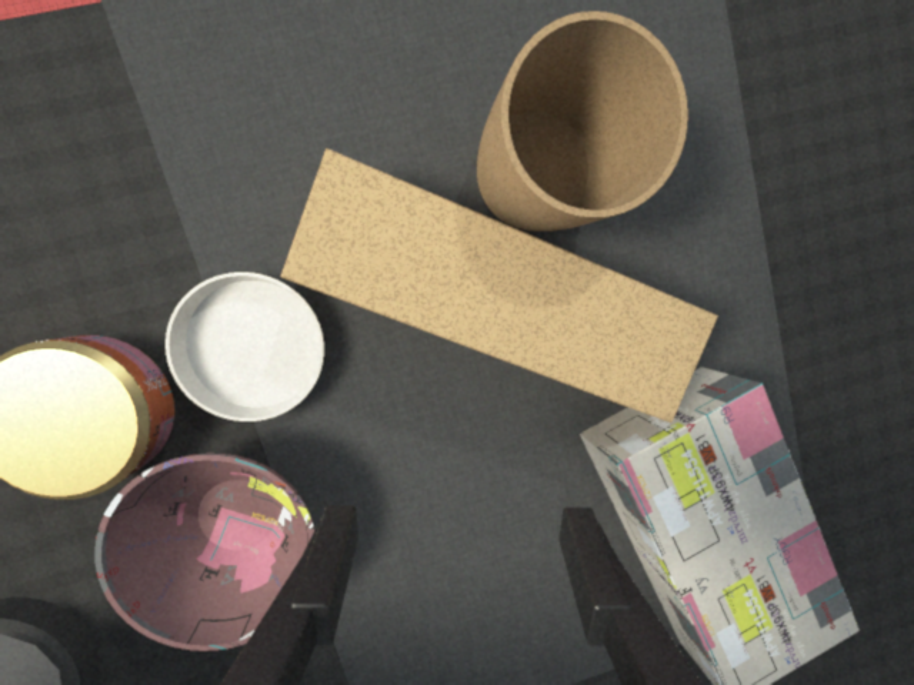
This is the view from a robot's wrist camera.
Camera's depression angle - 80°
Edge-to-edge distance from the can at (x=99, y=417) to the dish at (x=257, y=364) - 1.1 cm
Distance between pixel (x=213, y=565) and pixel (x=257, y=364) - 12.6 cm
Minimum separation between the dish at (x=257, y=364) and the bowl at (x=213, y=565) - 2.0 cm
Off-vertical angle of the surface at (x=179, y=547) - 43°
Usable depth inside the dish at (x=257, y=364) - 1.4 cm
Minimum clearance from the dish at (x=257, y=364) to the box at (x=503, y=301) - 0.7 cm
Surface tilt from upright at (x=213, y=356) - 90°
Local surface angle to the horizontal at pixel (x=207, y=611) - 57°
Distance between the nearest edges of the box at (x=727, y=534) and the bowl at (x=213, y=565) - 16.9 cm
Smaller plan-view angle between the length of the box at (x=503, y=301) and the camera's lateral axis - 21°
